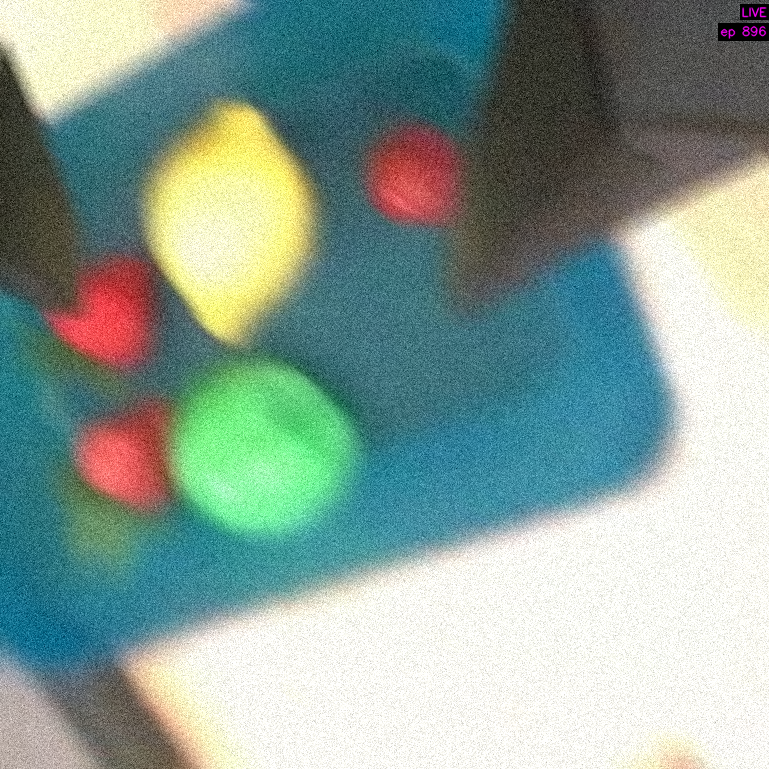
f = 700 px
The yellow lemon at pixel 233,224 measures 4.5 centimeters across.
